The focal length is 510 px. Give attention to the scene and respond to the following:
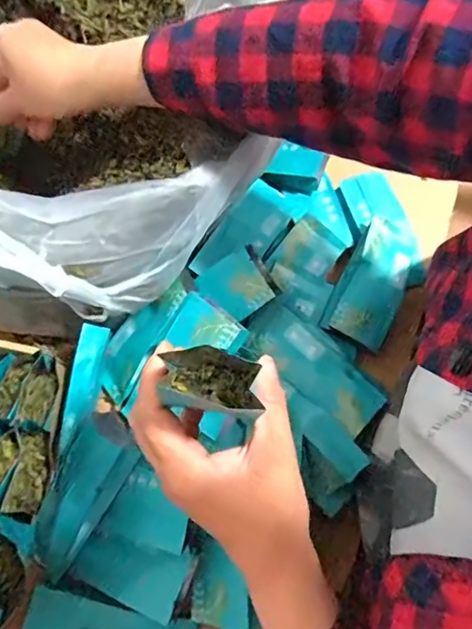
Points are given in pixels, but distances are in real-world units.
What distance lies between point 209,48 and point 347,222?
25.8 centimetres

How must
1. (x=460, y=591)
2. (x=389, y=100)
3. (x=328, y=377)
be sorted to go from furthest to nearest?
(x=328, y=377) > (x=389, y=100) > (x=460, y=591)

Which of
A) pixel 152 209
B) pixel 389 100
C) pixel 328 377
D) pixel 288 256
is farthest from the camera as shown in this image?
pixel 288 256

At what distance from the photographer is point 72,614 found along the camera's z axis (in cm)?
41.1

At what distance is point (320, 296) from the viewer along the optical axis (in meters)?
0.495

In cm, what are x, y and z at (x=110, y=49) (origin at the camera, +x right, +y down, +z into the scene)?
(-9.3, -19.6, 36.4)

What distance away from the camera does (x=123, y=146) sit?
0.449 metres

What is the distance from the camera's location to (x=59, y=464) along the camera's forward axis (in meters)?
0.415

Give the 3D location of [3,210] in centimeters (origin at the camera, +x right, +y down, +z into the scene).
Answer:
(-19.0, -8.6, 41.2)

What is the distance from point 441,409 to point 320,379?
155 millimetres

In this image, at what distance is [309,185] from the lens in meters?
0.530

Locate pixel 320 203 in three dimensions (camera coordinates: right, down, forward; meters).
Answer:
(0.090, -0.119, 0.533)

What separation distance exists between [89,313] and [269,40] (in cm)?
26.1

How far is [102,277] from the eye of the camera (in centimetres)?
42.1

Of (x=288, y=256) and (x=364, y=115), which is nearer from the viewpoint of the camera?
(x=364, y=115)

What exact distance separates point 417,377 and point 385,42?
20.1 cm

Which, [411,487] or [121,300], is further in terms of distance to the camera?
[121,300]

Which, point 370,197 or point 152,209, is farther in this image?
point 370,197

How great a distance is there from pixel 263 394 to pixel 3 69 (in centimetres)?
32.7

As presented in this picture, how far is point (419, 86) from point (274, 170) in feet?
0.846

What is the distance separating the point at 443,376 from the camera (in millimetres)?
298

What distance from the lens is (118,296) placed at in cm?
42.2

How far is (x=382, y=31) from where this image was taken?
27.6 centimetres
